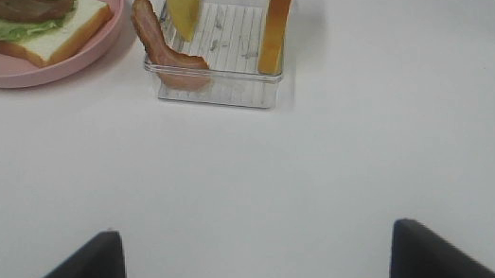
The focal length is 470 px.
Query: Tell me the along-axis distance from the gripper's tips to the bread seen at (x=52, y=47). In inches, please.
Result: around 15.1 in
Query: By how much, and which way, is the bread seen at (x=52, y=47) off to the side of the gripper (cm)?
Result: 19.2 cm left
